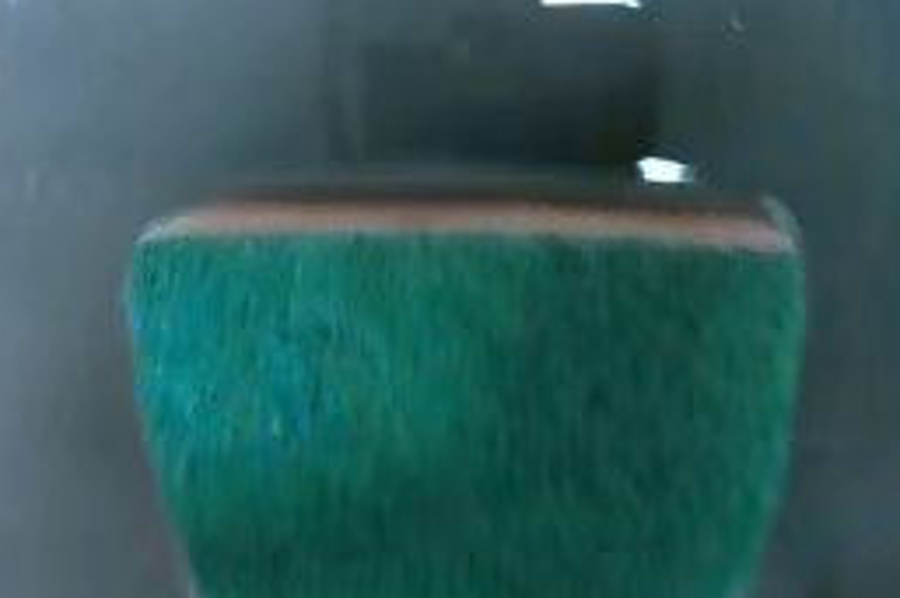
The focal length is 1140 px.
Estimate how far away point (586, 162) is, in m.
0.116
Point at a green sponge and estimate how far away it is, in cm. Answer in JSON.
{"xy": [464, 389], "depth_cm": 8.6}
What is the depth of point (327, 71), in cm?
11.6
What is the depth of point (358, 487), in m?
0.087
